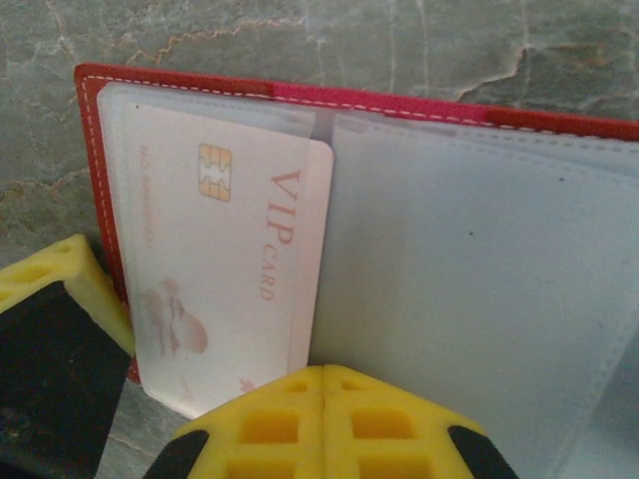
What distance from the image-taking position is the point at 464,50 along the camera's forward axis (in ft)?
0.222

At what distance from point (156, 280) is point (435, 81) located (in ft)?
0.294

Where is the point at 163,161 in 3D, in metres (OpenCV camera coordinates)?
(-0.040, -0.019, 0.097)

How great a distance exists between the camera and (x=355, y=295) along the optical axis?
0.292 ft

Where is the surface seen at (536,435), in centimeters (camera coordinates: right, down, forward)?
(4.5, 4.2, 8.2)

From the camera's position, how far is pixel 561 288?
7.0 cm

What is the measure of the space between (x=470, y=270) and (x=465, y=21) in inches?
1.77

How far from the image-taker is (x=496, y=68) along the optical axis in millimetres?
67

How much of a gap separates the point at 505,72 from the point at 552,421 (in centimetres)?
6.9

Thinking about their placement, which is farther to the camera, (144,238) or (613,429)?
(144,238)

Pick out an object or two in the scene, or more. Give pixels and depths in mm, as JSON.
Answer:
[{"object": "pinkish credit card", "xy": [231, 249], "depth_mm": 97}, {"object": "red card holder", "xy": [180, 80], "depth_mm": 93}]

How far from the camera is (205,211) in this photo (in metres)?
0.097

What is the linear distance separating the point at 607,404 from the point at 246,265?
81 millimetres

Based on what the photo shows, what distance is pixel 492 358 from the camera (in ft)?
0.262

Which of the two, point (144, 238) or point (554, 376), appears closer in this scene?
point (554, 376)

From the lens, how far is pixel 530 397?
3.13 inches

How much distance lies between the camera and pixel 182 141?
9.3 centimetres

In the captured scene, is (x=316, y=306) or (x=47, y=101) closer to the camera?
(x=316, y=306)
